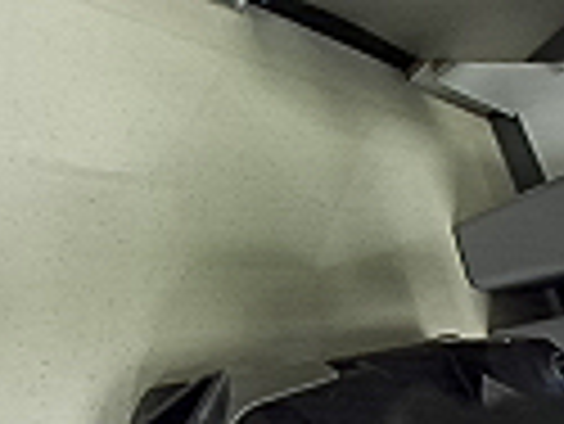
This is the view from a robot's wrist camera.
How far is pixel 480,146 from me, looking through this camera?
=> I'd estimate 1542 mm.
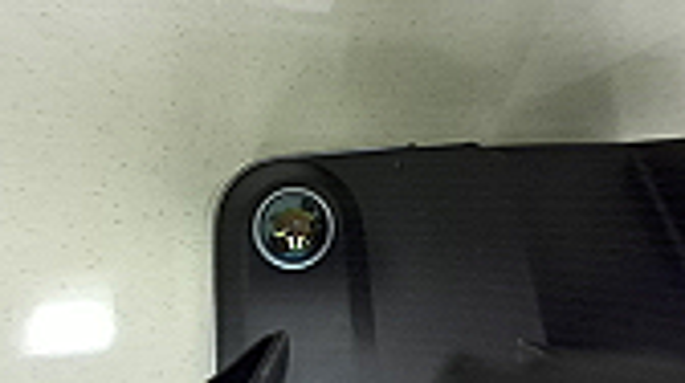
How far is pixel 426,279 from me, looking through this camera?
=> I'd estimate 258 mm.
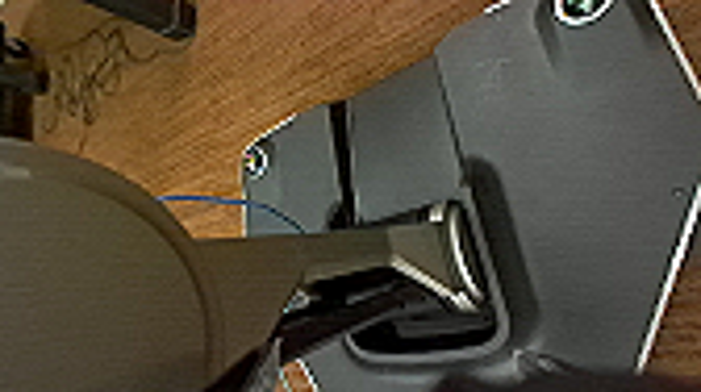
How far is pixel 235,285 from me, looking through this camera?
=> I'd estimate 187 mm.
